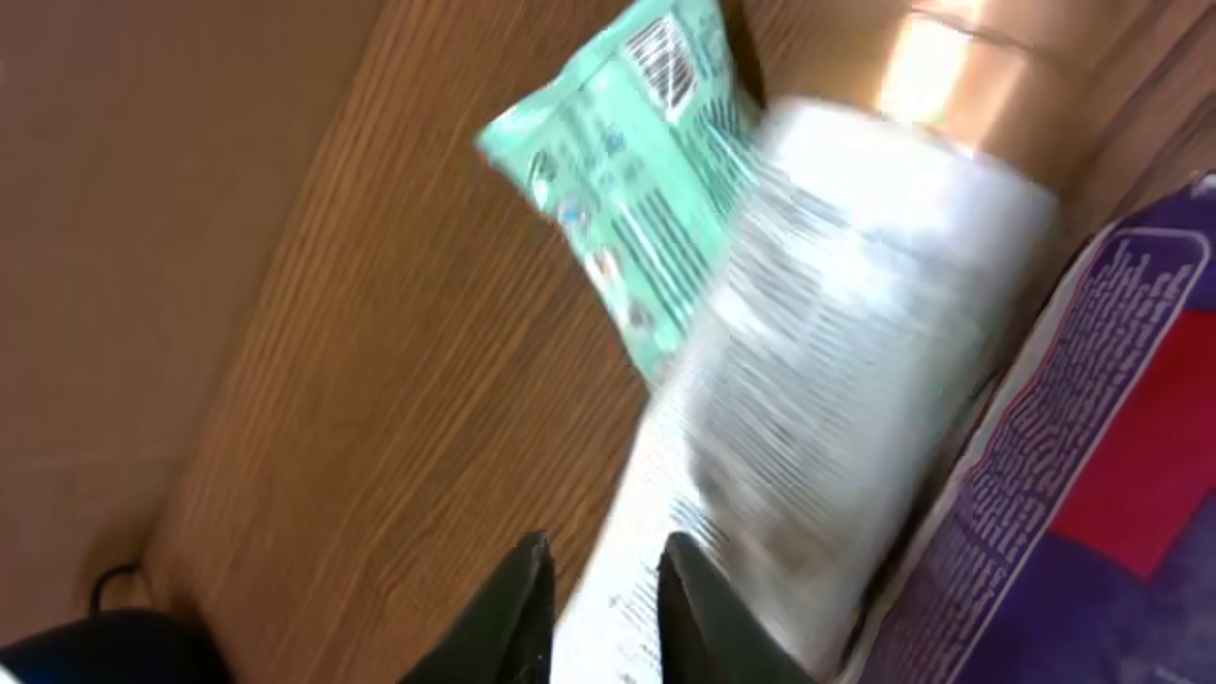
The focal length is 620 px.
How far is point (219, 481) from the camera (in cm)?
33.4
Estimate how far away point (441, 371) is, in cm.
25.1
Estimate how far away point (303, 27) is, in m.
0.27
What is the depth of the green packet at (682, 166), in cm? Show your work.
Real size: about 6.8 cm
Opposite edges: (571, 246), (757, 113)
Size in pixels = sqrt((757 - 571)^2 + (246 - 113)^2) = 229 px
Depth = focal length * real size / size in pixels = 620 * 6.8 / 229 = 18.4 cm
